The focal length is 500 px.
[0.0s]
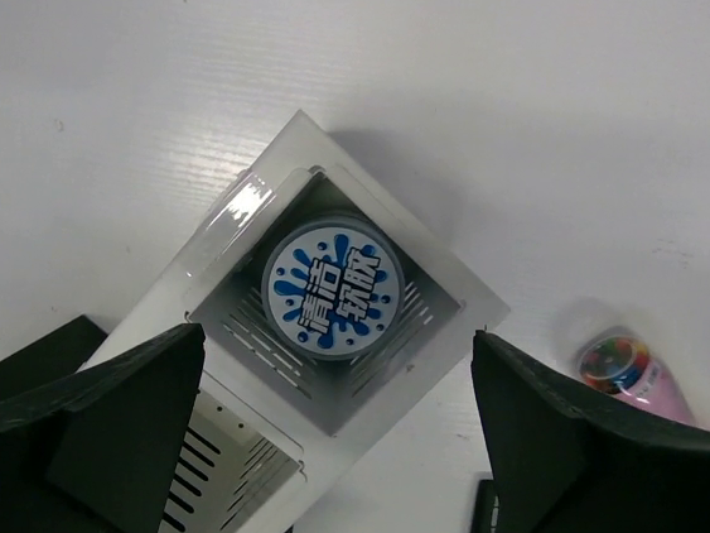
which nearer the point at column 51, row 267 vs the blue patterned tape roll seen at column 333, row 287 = The blue patterned tape roll seen at column 333, row 287
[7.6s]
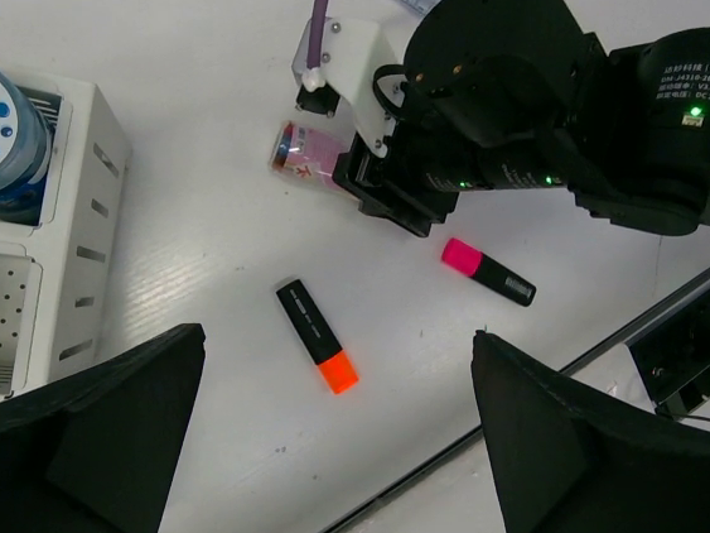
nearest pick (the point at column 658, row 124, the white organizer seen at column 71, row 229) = The point at column 658, row 124
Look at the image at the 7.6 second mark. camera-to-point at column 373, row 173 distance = 33 cm
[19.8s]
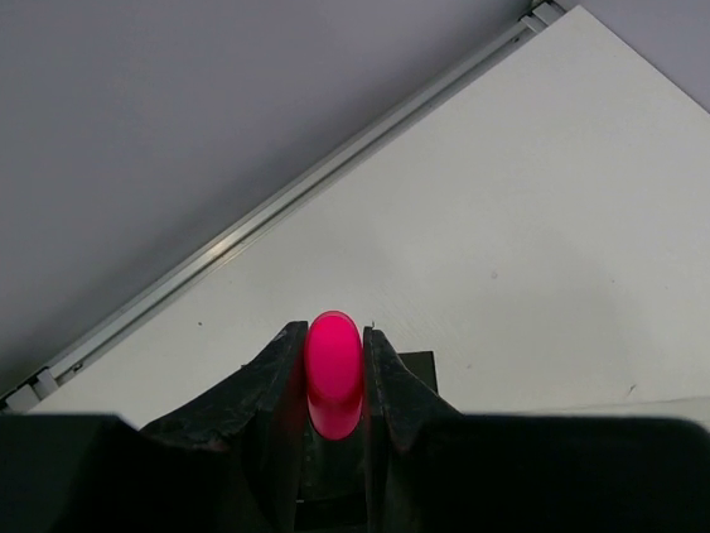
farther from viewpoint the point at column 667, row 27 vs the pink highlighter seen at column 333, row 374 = The point at column 667, row 27
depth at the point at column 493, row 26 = 54 cm
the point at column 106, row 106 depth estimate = 29 cm
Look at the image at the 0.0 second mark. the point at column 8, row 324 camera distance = 32 cm
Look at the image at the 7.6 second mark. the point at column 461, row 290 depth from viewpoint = 48 cm
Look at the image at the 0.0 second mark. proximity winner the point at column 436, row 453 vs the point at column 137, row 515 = The point at column 137, row 515
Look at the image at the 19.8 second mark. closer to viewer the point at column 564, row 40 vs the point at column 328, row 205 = The point at column 328, row 205
